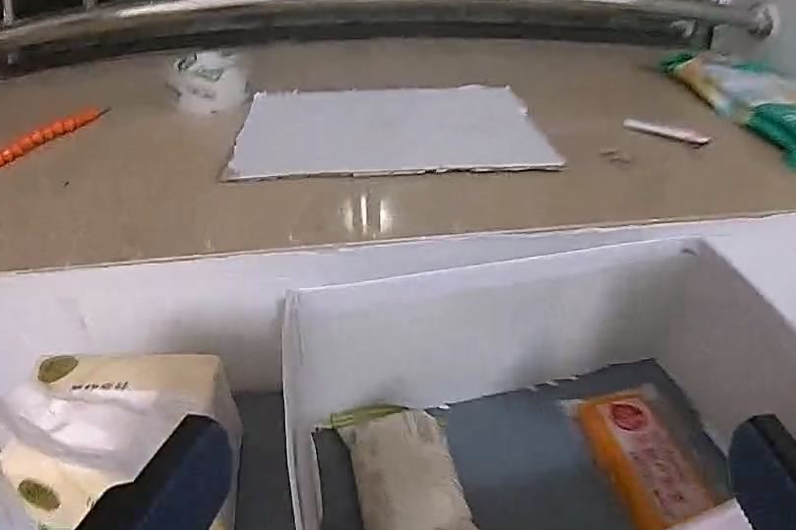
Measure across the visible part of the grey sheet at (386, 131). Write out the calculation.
Physical size ≈ 27.2 cm
Edge pixels: (237, 137), (537, 126)
Size in pixels = √((537 − 237)² + (137 − 126)²) = 300 px
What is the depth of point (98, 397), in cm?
27.6
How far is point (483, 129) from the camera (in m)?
0.541
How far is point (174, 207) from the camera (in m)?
0.394
